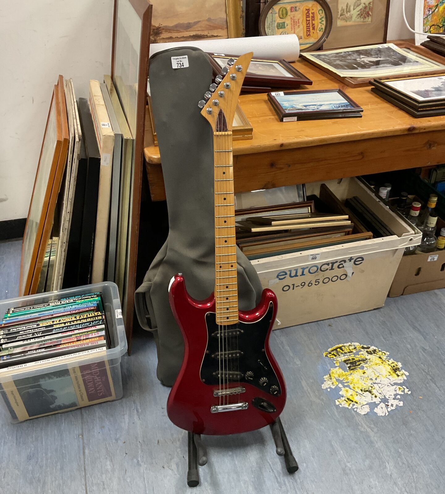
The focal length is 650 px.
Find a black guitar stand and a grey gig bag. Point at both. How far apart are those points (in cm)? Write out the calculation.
Black guitar stand: at (201, 452), depth ≈ 180.6 cm
Grey gig bag: at (184, 205), depth ≈ 177.1 cm
Gap across the image ≈ 69.0 cm
Depth gap = 180.6 - 177.1 = 3.5 cm
Total distance = √(gap across the image² + depth gap²) = √(69.0² + 3.5²) = 69.1 cm
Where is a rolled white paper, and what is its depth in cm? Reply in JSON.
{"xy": [243, 46], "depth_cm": 213.4}
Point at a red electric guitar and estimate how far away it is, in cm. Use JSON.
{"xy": [217, 322], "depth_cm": 169.4}
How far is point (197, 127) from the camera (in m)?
1.692
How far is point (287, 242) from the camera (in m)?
2.096
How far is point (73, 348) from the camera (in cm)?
183.7
